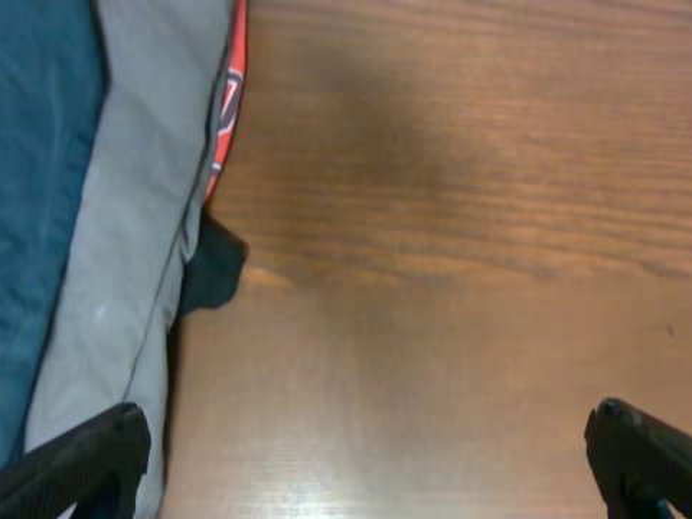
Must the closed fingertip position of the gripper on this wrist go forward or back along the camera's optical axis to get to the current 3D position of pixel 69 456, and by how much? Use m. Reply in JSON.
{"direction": "back", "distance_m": 0.021}

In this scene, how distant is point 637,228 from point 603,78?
0.12 meters

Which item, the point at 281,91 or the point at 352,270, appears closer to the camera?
the point at 352,270

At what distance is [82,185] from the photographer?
0.29 metres

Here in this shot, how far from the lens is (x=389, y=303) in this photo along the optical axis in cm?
31.2

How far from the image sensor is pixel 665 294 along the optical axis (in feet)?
1.03

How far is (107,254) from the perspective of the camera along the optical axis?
0.28 metres

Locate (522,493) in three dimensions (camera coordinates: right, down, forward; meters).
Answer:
(0.111, 0.147, 0.287)

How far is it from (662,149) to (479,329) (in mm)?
198

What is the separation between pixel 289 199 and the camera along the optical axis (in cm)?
32.7

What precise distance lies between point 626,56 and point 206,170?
0.33 m

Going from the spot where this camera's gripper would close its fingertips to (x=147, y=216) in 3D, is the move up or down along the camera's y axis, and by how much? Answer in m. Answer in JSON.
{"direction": "up", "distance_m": 0.059}

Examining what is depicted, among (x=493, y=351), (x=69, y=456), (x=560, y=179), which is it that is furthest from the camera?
(x=560, y=179)

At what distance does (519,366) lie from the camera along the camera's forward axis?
0.30m

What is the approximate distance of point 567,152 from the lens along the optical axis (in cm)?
33.5

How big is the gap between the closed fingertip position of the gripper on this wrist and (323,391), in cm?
21.2

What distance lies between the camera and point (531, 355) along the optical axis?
1.000ft

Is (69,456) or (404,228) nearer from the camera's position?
(69,456)

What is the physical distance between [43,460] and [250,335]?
239 millimetres

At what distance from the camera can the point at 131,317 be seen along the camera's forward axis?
273mm

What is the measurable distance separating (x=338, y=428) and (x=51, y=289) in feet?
0.61

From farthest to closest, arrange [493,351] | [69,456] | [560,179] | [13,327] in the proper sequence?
[560,179]
[493,351]
[13,327]
[69,456]

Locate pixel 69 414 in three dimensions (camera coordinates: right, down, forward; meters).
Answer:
(-0.151, 0.085, 0.263)

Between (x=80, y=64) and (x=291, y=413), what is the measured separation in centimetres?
25.3

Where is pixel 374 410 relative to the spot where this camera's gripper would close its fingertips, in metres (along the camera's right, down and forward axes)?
(0.014, 0.062, 0.203)

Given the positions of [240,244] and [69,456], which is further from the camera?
[240,244]

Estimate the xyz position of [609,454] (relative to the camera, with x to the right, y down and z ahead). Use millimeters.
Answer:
(50, 37, 85)
